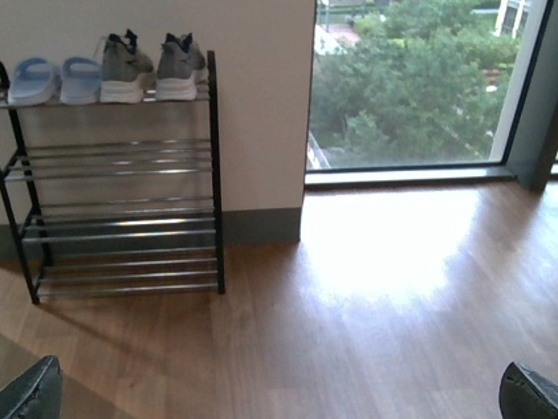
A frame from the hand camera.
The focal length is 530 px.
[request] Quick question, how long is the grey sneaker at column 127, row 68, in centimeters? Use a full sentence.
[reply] The object referred to as the grey sneaker at column 127, row 68 is roughly 16.5 cm long.
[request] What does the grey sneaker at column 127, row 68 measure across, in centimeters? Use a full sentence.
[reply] The grey sneaker at column 127, row 68 is roughly 11.3 cm across.
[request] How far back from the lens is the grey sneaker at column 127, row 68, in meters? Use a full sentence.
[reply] Looking through the camera, the grey sneaker at column 127, row 68 is about 1.124 m away.
